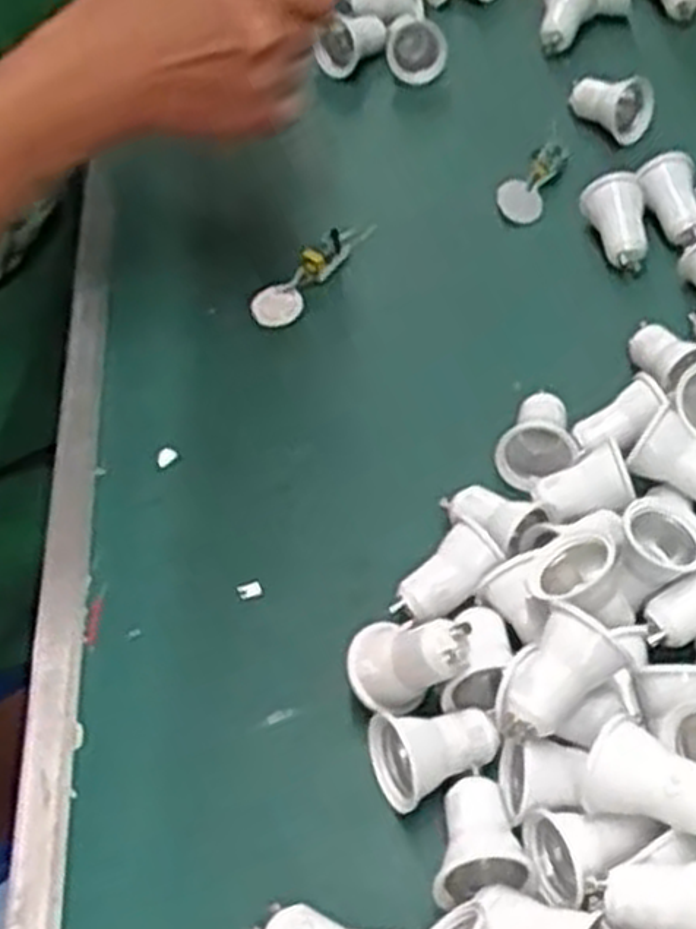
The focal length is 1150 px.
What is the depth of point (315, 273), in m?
0.561
